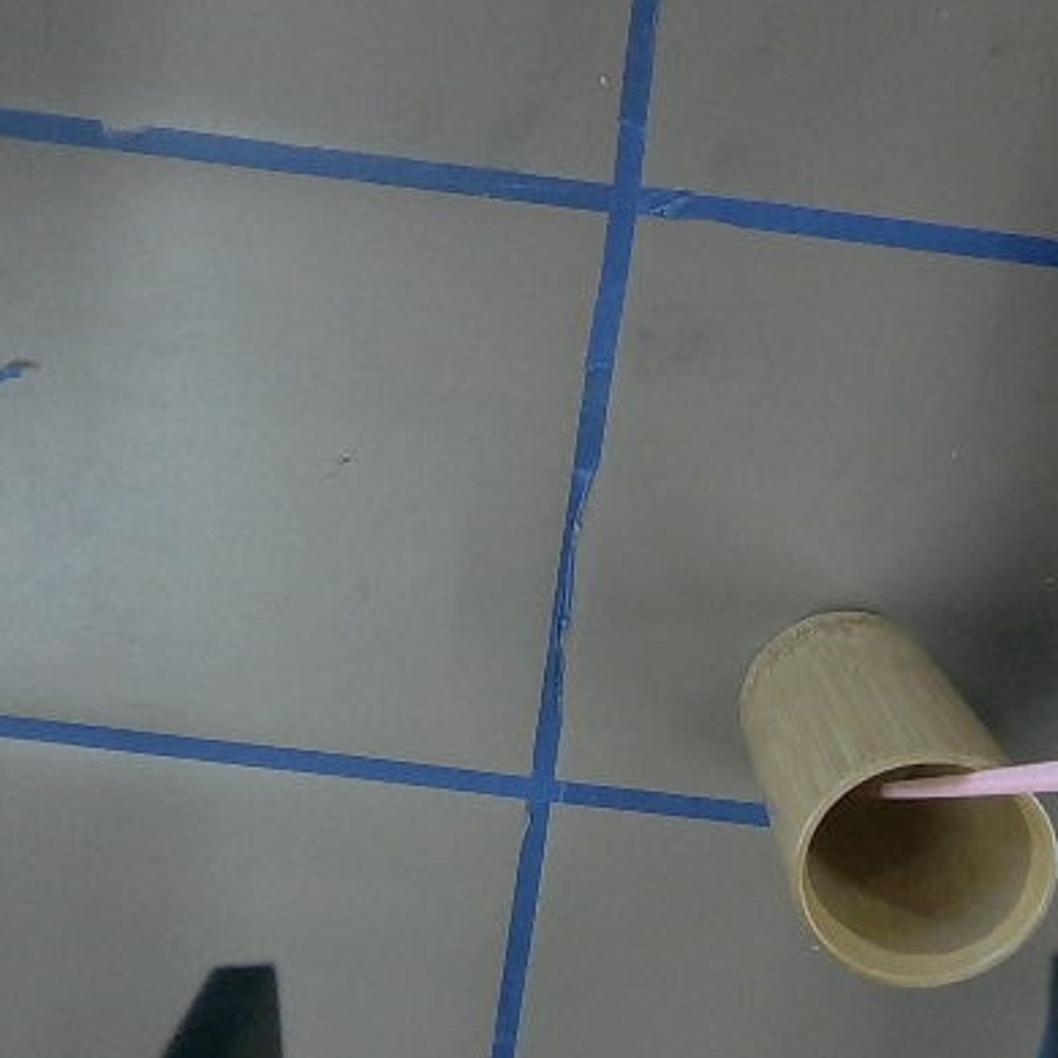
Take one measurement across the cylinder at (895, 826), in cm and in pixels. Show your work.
Physical span ≈ 14.2 cm
Opposite edges: (769, 646), (993, 964)
Span in the image = √((993 − 769)² + (964 − 646)²) = 389 px
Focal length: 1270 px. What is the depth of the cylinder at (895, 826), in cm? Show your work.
Depth = focal length × physical span / span in the image = 1270 × 14.2 / 389 = 46.4 cm
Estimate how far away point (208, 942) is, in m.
0.547
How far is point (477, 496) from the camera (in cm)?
49.2
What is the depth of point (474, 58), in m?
0.449
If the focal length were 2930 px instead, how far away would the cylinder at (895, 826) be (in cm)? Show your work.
Depth = focal length × physical span / span in the image = 2930 × 14.2 / 389 = 107.0 cm
